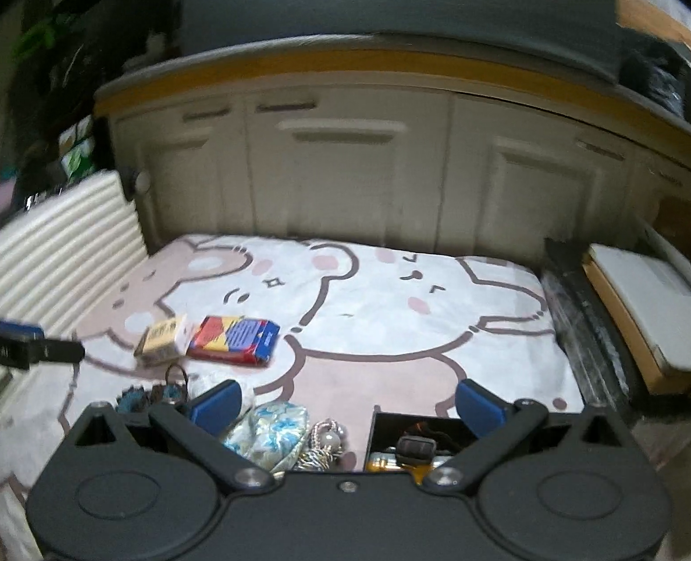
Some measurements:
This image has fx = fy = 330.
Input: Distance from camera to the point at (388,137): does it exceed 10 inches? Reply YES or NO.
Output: YES
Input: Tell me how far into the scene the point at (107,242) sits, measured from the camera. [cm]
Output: about 49 centimetres
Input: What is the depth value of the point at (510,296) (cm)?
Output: about 47 centimetres
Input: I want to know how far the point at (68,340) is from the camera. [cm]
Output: about 18 centimetres
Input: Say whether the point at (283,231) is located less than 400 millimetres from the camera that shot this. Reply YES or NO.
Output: NO
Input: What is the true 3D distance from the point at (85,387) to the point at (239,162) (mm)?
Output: about 456 millimetres
